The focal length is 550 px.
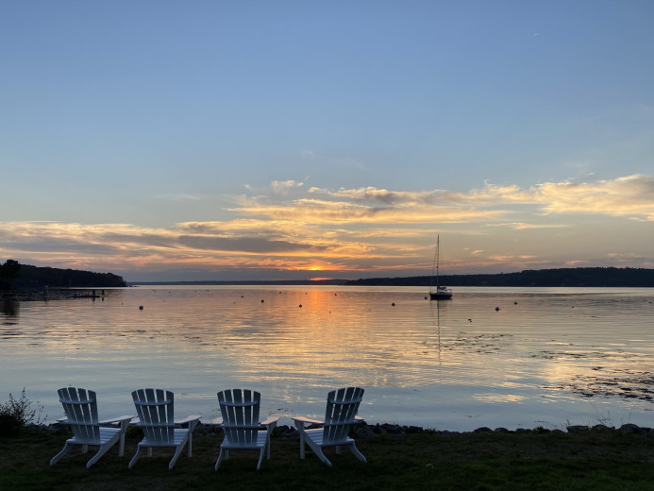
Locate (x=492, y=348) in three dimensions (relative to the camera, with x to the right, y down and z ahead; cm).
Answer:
(974, 611, 3250)

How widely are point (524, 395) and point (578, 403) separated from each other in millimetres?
1851

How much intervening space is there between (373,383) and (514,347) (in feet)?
52.4

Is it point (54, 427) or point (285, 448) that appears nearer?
point (285, 448)

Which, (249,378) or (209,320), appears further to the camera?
(209,320)

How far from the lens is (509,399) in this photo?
1766cm

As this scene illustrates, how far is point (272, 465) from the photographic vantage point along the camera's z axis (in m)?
8.65

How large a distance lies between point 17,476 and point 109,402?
9.48m

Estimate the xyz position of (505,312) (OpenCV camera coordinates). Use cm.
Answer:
(2432, 911, 7517)

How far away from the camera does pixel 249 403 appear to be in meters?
8.55

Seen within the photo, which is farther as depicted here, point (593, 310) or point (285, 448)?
point (593, 310)

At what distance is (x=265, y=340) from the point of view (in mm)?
37521

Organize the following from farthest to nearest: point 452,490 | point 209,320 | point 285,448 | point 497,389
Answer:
point 209,320
point 497,389
point 285,448
point 452,490

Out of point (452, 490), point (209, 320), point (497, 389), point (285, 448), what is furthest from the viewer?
point (209, 320)

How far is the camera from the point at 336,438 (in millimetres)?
9125

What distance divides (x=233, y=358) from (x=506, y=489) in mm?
21514

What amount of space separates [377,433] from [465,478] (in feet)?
12.9

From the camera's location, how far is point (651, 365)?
2522 centimetres

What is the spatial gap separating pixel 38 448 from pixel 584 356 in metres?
26.3

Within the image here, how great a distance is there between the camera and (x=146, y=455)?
31.2 feet

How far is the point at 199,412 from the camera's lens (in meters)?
15.8

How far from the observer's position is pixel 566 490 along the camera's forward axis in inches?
288

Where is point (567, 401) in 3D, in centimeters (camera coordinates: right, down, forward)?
(756, 492, 1734)
